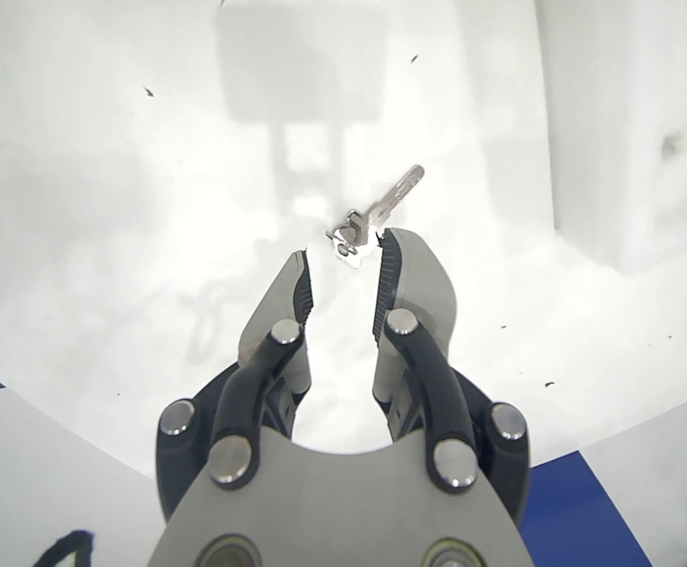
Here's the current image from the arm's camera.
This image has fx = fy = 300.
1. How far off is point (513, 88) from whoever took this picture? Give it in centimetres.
12.3 cm
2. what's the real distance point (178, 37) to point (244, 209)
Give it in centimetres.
7.4 cm
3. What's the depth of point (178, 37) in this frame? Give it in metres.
0.106 m
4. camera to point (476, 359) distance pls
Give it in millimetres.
222 mm
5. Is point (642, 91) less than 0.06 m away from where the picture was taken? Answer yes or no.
no
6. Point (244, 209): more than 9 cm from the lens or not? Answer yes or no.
yes
